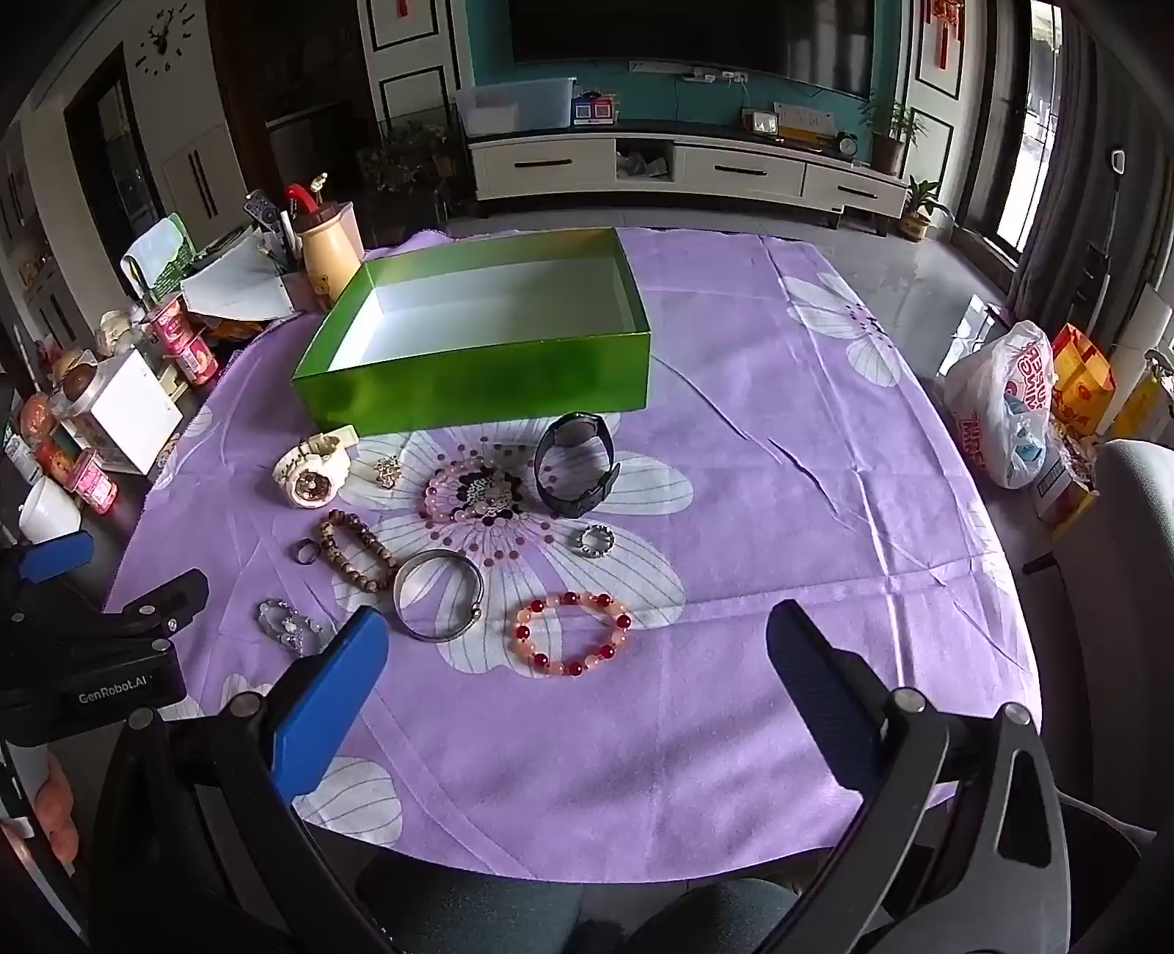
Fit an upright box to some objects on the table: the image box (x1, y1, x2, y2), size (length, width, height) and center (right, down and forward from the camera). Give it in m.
black smart band: [534, 412, 620, 518], [0.065, 0.057, 0.028], [-0.006, -0.007, 0.299] m

